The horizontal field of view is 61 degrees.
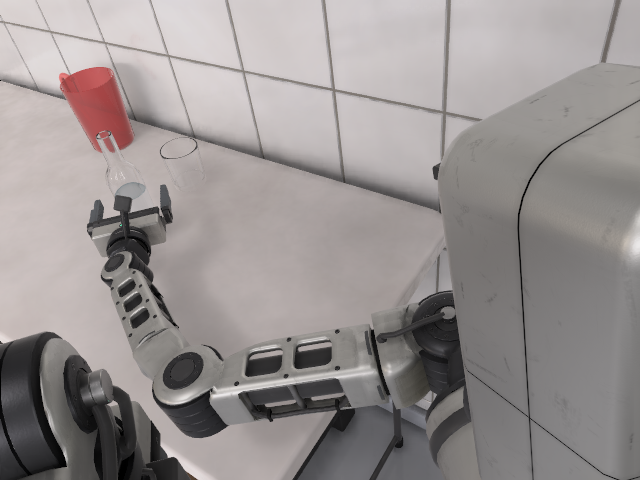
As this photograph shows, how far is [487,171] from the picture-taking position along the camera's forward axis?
0.210 metres

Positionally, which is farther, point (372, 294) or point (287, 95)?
point (287, 95)

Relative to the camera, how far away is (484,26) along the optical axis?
778mm

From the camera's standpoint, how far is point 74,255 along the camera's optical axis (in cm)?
106.7

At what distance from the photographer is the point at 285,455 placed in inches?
28.36

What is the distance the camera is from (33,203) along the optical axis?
1.214 meters

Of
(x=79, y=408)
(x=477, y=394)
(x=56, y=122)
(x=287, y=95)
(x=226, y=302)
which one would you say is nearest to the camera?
(x=79, y=408)

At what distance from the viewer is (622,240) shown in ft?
0.545

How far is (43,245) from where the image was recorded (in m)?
1.102

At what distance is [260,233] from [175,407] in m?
0.503

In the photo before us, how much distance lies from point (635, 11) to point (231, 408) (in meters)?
0.674

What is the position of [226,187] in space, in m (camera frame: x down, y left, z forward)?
(-0.113, 0.202, 1.170)

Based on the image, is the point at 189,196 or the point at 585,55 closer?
the point at 585,55

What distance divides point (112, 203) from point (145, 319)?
53.6 cm

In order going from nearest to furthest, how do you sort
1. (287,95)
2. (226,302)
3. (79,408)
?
(79,408) < (226,302) < (287,95)

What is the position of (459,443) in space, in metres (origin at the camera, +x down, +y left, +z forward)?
(0.174, -0.119, 0.463)

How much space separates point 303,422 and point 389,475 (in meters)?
0.935

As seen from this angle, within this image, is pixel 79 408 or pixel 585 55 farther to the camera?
pixel 585 55

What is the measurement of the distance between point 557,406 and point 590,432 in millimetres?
16

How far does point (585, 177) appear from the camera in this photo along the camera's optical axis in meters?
0.180

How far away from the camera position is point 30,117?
1.520m

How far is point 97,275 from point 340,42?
61.5cm

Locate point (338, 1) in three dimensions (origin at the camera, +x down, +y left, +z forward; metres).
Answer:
(-0.389, -0.030, 0.884)
